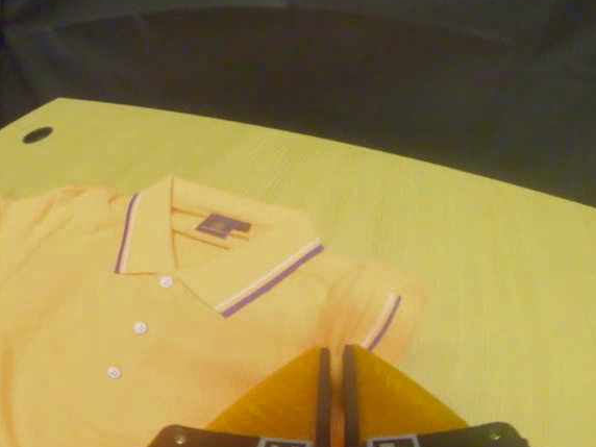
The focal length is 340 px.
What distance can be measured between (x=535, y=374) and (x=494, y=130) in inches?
12.85

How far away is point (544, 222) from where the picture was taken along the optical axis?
31.4cm

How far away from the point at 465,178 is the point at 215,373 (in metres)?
0.364

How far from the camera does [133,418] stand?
5.61 inches

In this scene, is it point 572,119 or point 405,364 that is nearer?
point 405,364

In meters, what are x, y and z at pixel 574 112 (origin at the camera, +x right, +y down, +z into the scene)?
(0.350, -0.158, 0.293)

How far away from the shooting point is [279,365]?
180 millimetres

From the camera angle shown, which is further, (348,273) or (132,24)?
(132,24)

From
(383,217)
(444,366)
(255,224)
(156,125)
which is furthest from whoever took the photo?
(156,125)

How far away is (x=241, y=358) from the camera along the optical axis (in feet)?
0.601

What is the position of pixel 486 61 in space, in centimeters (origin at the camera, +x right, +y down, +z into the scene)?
(21.6, -21.4, 30.1)

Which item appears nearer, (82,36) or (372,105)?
(372,105)

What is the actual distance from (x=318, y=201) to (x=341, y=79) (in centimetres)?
18.6

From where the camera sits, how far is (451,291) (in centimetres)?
23.9

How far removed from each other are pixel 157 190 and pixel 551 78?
1.533 feet

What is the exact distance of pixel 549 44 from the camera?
253mm

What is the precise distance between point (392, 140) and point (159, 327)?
1.170 ft

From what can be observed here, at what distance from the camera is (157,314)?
7.95 inches

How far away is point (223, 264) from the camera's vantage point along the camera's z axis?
240 mm

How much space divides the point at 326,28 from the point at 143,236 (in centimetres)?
32.7

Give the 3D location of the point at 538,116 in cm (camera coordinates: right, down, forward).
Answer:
(29.9, -15.0, 31.8)

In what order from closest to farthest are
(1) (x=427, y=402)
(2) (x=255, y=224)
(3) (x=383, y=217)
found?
1. (1) (x=427, y=402)
2. (2) (x=255, y=224)
3. (3) (x=383, y=217)

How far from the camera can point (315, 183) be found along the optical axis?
344 mm
